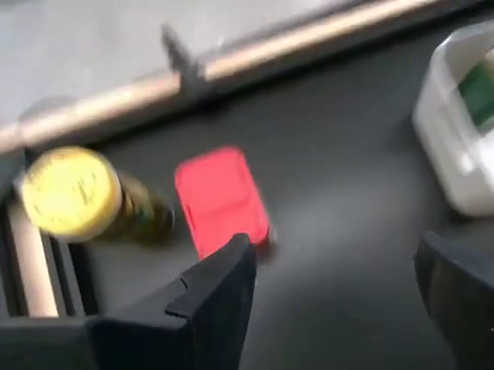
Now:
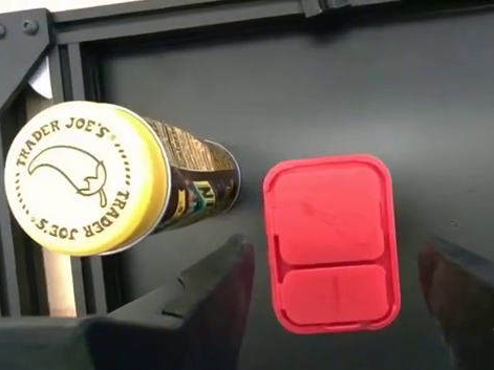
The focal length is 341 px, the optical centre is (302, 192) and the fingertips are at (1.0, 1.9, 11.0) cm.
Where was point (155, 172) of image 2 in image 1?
[110, 182]
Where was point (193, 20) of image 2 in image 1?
[122, 124]
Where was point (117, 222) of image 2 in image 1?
[91, 208]
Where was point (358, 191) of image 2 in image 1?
[226, 165]
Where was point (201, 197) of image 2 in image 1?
[142, 209]
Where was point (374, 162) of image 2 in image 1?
[232, 149]
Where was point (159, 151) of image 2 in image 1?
[111, 172]
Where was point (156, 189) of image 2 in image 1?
[111, 190]
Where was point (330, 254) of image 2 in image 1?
[218, 203]
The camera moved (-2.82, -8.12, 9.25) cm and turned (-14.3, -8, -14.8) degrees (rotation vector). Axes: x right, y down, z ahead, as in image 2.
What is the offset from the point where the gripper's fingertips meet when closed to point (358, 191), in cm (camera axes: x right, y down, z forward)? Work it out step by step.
In image 1: (226, 165)
Lens distortion: small
Without the rotation = (226, 165) rotated by (14.3, 8, 14.8) degrees = (293, 64)
Parallax in y = 64 − 191 = -127 px
Pixels from centre = 64 − 192 = -128 px
Depth = (focal length × move down − pixels from centre × move ahead) ÷ parallax = (341 × (-8.12) − (-128) × 9.25) ÷ (-127) = (-2768.92 − (-1184)) ÷ (-127) = -1584.92 ÷ (-127) = 12.5 cm
Right of the camera = (x − centre x) × depth ÷ focal length = (358 − 302) × 12.5 ÷ 341 = 2.1 cm
Down from the camera = (y − centre y) × depth ÷ focal length = (191 − 192) × 12.5 ÷ 341 = 0.0 cm
Offset = (right, down, depth) − fingertips = (2.1, 0.0, 12.5) − (1.0, 1.9, 11.0) = (1.1, -1.9, 1.5) cm
Between the fingers? no
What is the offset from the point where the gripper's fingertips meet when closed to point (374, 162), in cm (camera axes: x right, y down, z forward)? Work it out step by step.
In image 1: (232, 149)
Lens distortion: small
Without the rotation = (232, 149) rotated by (14.3, 8, 14.8) degrees = (302, 49)
Parallax in y = 49 − 162 = -113 px
Pixels from centre = 49 − 192 = -143 px
Depth = (focal length × move down − pixels from centre × move ahead) ÷ parallax = (341 × (-8.12) − (-143) × 9.25) ÷ (-113) = (-2768.92 − (-1322.75)) ÷ (-113) = -1446.17 ÷ (-113) = 12.8 cm
Right of the camera = (x − centre x) × depth ÷ focal length = (374 − 302) × 12.8 ÷ 341 = 2.7 cm
Down from the camera = (y − centre y) × depth ÷ focal length = (162 − 192) × 12.8 ÷ 341 = -1.1 cm
Offset = (right, down, depth) − fingertips = (2.7, -1.1, 12.8) − (1.0, 1.9, 11.0) = (1.7, -3.0, 1.8) cm
Between the fingers? no
